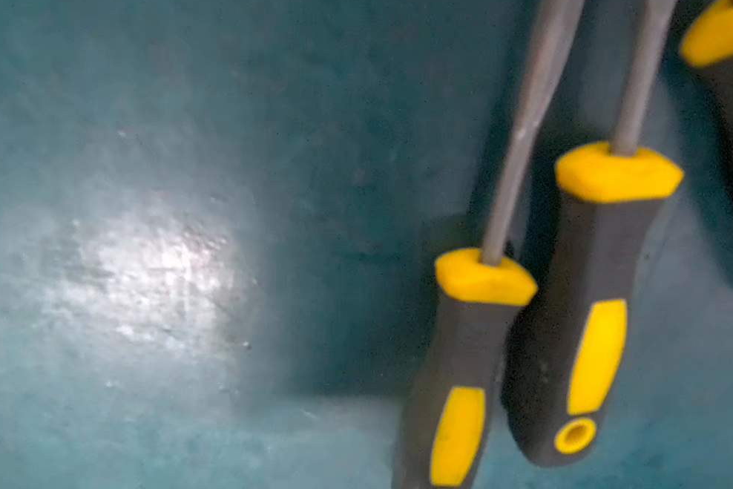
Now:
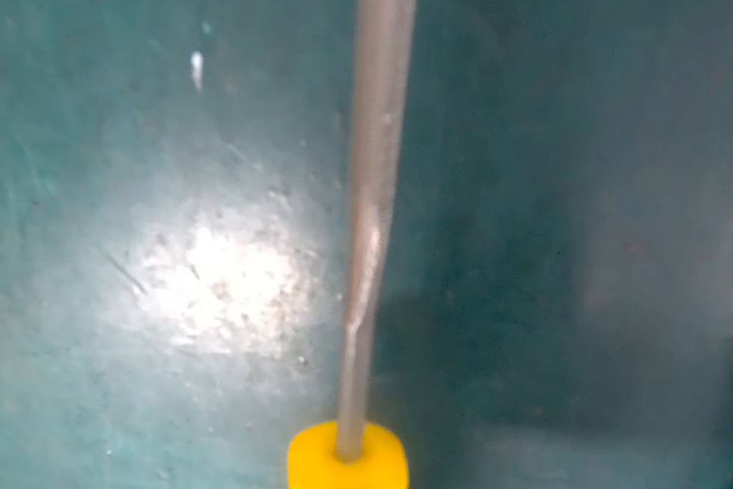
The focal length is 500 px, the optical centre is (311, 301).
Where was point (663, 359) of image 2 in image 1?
[455, 131]
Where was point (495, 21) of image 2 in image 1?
out of view
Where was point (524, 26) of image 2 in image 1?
out of view
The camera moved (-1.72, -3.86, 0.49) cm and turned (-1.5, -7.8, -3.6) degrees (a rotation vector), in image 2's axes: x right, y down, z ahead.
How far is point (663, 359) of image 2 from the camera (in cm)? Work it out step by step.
Match in image 1: (455, 131)
Lens distortion: small, but non-square pixels can throw off triangulation
Depth: about 8.2 cm
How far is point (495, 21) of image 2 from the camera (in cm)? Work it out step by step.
Match in image 1: out of view, so can't triangulate
Depth: about 6.6 cm
